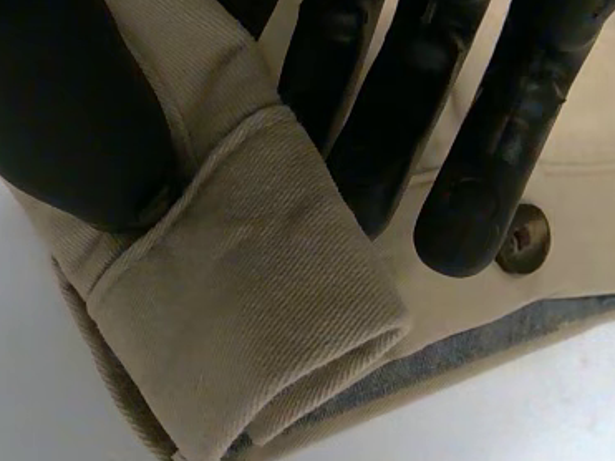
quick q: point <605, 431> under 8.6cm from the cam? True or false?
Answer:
false
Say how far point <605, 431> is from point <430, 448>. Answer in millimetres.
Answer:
around 61mm
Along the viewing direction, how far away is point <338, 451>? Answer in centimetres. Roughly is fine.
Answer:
around 15cm
